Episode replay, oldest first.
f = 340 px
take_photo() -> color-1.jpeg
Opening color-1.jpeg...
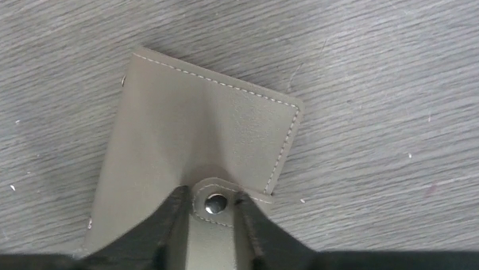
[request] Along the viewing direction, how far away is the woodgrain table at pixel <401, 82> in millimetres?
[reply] about 163 millimeters
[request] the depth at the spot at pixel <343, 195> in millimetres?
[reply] about 176 millimeters
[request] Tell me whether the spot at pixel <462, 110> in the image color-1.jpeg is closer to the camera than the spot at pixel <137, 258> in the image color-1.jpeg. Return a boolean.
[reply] false
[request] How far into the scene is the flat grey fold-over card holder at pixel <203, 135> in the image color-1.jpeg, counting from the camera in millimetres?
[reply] about 146 millimeters
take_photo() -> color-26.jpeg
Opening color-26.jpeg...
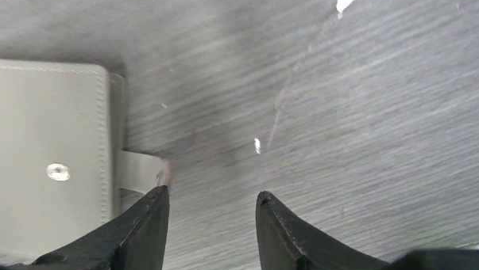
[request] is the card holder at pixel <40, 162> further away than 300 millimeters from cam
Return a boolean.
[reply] false
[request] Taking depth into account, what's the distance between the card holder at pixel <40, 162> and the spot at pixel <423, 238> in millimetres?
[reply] about 209 millimeters
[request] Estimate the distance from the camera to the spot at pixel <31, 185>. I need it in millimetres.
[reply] about 164 millimeters
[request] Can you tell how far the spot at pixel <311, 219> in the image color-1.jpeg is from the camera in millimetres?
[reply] about 180 millimeters
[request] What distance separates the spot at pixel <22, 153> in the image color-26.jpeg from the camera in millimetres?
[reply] about 161 millimeters
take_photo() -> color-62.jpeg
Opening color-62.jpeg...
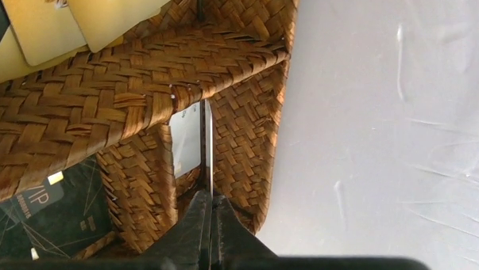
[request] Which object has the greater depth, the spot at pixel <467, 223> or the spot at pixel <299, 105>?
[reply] the spot at pixel <299, 105>
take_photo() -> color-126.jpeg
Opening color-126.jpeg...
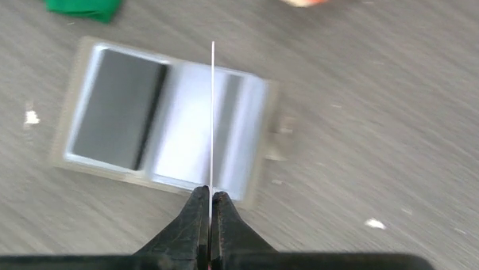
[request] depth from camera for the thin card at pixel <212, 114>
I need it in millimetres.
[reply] about 255 millimeters
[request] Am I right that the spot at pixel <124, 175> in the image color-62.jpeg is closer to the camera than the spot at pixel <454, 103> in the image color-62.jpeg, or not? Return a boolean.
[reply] false
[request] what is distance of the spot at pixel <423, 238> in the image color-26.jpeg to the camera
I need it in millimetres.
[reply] about 196 millimeters
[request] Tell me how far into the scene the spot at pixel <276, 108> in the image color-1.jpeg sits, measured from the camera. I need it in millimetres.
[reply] about 148 millimeters
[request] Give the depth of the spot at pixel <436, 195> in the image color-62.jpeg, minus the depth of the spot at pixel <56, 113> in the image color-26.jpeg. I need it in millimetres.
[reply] 39 millimeters
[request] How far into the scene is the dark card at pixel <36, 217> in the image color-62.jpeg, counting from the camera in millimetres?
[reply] about 195 millimeters
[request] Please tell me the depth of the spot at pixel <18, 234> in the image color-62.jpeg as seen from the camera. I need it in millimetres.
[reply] about 189 millimeters
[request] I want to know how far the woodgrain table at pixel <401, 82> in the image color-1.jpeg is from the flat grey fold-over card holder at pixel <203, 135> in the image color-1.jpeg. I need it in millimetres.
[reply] about 94 millimeters
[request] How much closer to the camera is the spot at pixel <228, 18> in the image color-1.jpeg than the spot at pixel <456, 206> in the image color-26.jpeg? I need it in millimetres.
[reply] 37 millimeters
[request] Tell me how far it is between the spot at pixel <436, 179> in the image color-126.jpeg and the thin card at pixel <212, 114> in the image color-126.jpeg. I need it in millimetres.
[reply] about 186 millimeters
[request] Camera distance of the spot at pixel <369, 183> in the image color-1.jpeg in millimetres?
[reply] about 175 millimeters
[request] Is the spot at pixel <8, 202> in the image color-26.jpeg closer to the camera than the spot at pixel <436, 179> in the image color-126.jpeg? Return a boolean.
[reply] true
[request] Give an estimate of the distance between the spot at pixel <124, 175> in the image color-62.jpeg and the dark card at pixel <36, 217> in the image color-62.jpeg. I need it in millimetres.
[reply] about 59 millimeters
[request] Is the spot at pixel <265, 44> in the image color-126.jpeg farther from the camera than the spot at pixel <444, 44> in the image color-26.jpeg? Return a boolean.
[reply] true
